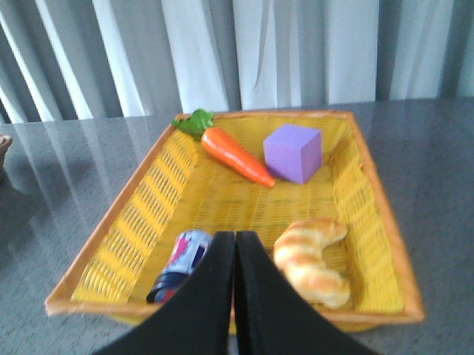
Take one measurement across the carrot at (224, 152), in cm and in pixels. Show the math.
Real size ≈ 4.0 cm
Edges: (218, 160), (235, 139)
Size in pixels = √((235 - 218)² + (160 - 139)²) = 27 px
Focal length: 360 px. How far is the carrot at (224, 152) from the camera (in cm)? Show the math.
Depth = focal length × real size / size in pixels = 360 × 4.0 / 27 = 53.3 cm
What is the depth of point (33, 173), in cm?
63.4
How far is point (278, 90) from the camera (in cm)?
76.7
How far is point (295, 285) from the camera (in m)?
0.340
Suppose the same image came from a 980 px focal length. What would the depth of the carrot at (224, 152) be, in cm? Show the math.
Depth = focal length × real size / size in pixels = 980 × 4.0 / 27 = 145.2 cm
